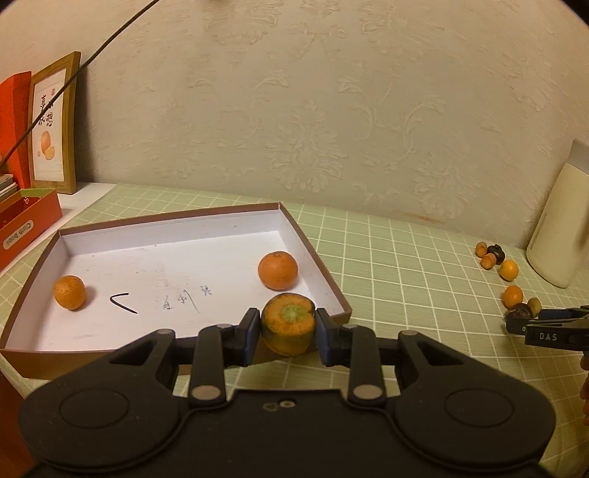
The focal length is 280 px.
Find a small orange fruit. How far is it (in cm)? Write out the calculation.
Position in the image: (277, 267)
Edges: (257, 270), (297, 270)
Size in the image = 297 - 257 = 40 px
True size ≈ 4.1 cm
Depth = focal length × true size / size in the image = 280 × 4.1 / 40 = 28.7 cm
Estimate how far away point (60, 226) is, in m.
0.367
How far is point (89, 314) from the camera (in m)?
0.231
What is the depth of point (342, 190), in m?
0.475
